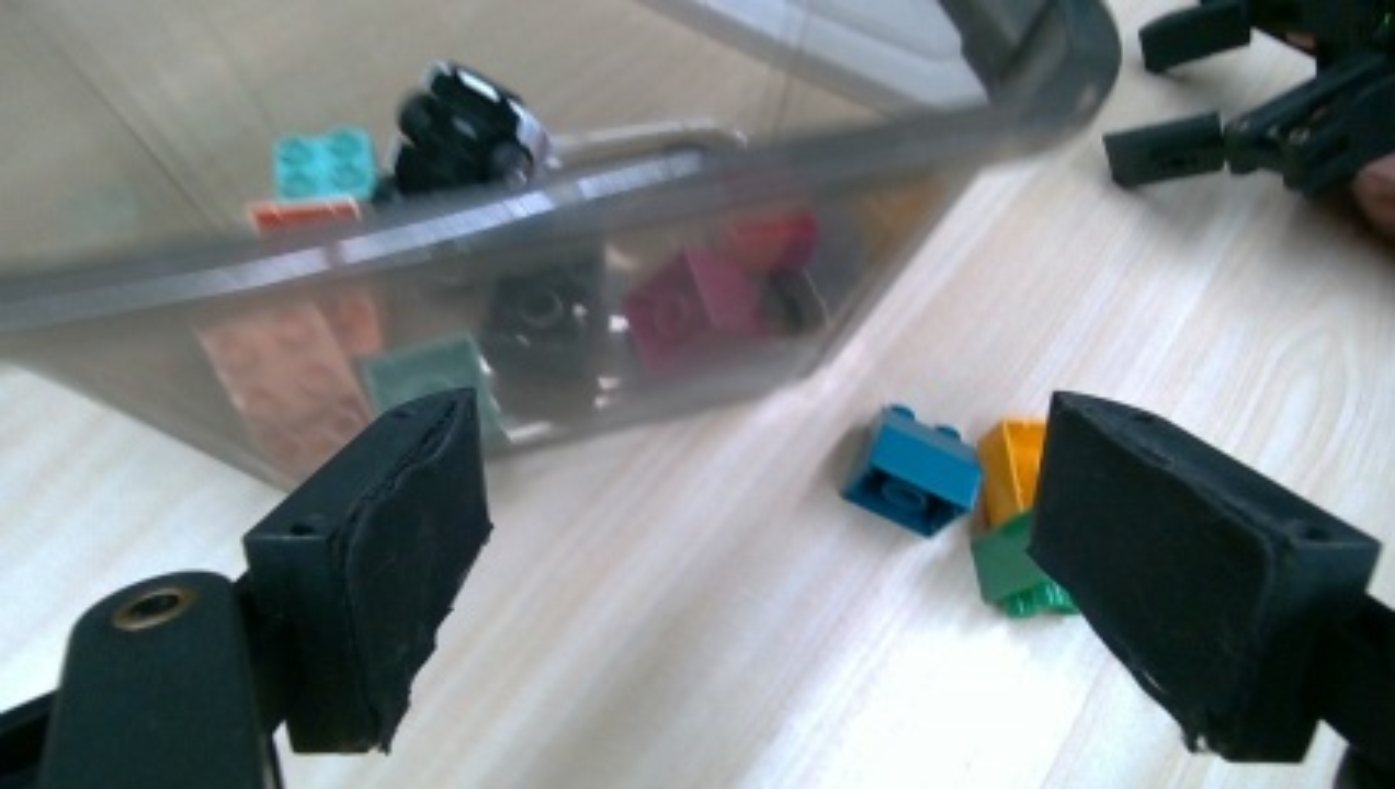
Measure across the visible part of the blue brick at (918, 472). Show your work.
Physical size ~ 3.3 cm
Edges: (869, 448), (975, 501)
Apparent size = sqrt((975 - 869)**2 + (501 - 448)**2) = 119 px
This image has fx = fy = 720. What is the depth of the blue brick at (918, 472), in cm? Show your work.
Depth = focal length * physical size / apparent size = 720 * 3.3 / 119 = 20.0 cm
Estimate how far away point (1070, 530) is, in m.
0.088
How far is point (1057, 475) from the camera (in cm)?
9.1
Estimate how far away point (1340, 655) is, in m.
0.062
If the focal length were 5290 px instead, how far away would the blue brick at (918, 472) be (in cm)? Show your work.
Depth = focal length * physical size / apparent size = 5290 * 3.3 / 119 = 146.7 cm
